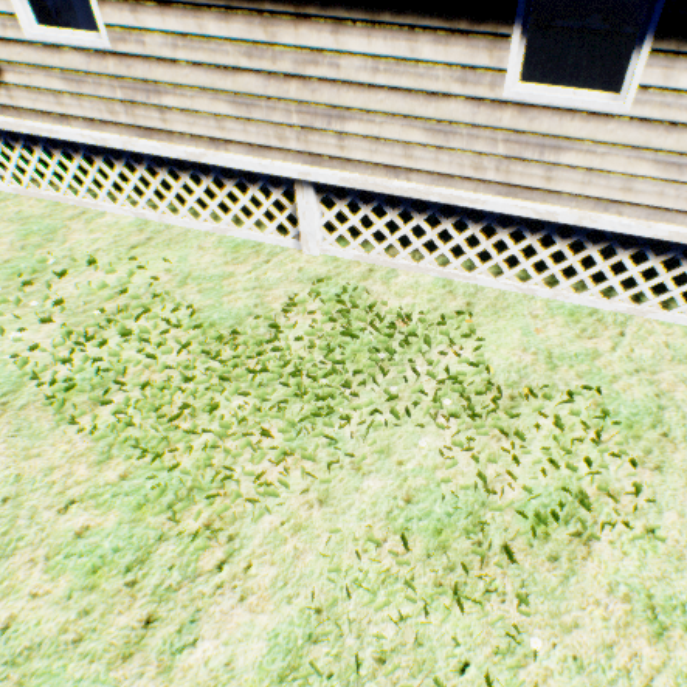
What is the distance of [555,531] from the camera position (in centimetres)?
329

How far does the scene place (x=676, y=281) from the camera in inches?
214

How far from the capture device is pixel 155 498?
3668mm

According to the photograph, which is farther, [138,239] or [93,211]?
[93,211]

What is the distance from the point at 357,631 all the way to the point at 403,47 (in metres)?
4.49

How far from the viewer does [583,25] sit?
1144 centimetres

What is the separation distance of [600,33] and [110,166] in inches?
428

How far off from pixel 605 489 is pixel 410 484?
57.5 inches

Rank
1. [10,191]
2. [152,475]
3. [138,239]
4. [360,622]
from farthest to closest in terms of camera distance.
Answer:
[10,191] > [138,239] > [152,475] > [360,622]

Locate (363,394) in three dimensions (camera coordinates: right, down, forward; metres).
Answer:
(0.20, 0.45, 4.35)

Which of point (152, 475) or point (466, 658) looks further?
point (152, 475)

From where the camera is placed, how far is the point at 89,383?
15.2ft

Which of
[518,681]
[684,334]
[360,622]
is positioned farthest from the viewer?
[684,334]

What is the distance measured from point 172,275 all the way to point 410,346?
2.87 metres

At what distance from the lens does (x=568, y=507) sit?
341 cm

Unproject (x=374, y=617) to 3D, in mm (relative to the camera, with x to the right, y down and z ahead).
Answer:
(200, 1675, 2971)

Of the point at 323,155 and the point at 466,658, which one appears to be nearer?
the point at 466,658

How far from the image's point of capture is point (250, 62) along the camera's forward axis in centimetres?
492

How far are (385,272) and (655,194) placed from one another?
9.29 ft

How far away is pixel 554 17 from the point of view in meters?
11.6

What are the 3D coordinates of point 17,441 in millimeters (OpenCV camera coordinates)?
(-2508, 772, 4181)

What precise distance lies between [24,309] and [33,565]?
3.00 m

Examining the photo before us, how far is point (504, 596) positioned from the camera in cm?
300
